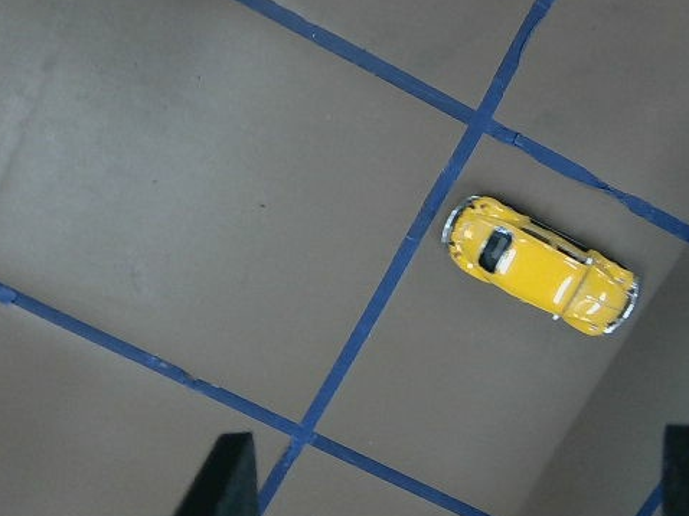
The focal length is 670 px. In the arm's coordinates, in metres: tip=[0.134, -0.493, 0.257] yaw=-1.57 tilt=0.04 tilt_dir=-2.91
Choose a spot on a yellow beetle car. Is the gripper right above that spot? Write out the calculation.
Yellow beetle car: pixel (503, 247)
Spot straight below the gripper: (420, 229)
Error right in the picture ≈ 0.050 m
Error up in the picture ≈ -0.008 m
Picture right, in the arm's axes = (cos(yaw), sin(yaw)) = (cos(-1.57), sin(-1.57)) = (0.001, -1.000)
Picture up, in the arm's axes = (-sin(yaw), cos(yaw)) = (1.000, 0.001)
Move = error right × picture right + error up × picture up = 0.050 × (0.001, -1.000) + (-0.008) × (1.000, 0.001) = (-0.008, -0.050) m
Target = tip + move = (0.134, -0.493) + (-0.008, -0.050) = (0.126, -0.543) m
Length of the move = √((-0.008)² + (-0.050)²) = 0.051 m
Lined up (within 0.02 m)? 0.051 ≥ 0.02, so no
